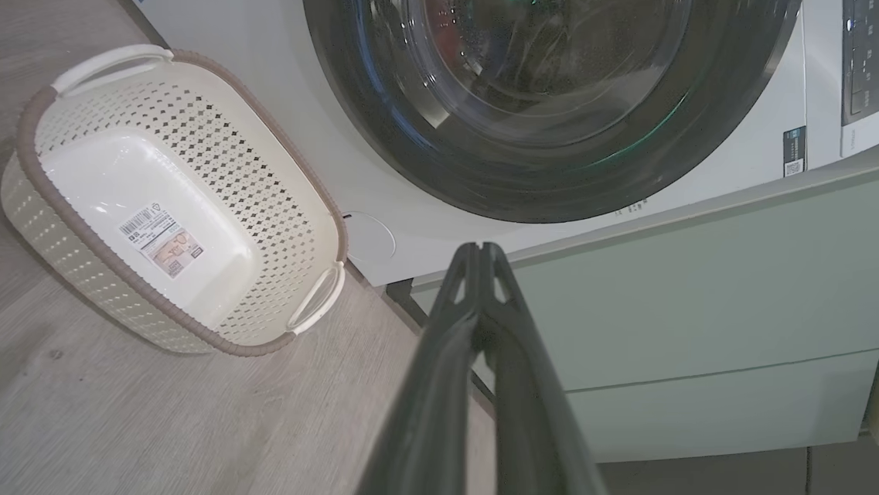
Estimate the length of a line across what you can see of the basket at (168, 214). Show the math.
Real size ≈ 24.9 cm
Edge pixels: (81, 293), (273, 121)
Size in the image = sqrt((273 - 81)^2 + (293 - 121)^2) = 258 px
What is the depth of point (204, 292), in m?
0.464
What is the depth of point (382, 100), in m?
0.448
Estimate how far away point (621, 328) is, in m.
0.685
